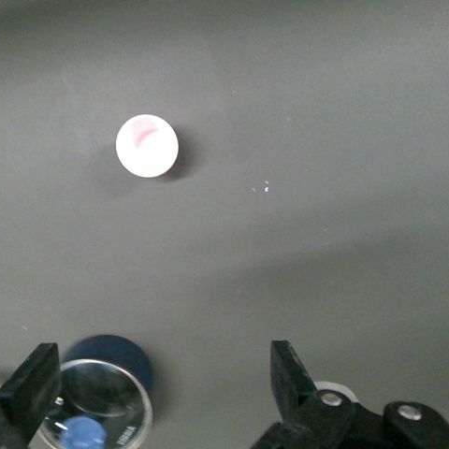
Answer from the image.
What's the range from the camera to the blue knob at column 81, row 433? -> The camera sees the blue knob at column 81, row 433 at a depth of 52.3 cm.
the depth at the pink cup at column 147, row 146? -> Looking through the camera, the pink cup at column 147, row 146 is about 48.3 cm away.
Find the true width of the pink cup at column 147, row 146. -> To grasp the pink cup at column 147, row 146, the gripper must open about 8.2 cm.
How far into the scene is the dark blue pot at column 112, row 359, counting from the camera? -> From the lens, the dark blue pot at column 112, row 359 is about 52.4 cm away.
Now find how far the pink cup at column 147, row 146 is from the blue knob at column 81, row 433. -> Between the blue knob at column 81, row 433 and the pink cup at column 147, row 146, the distance is 42.2 cm.
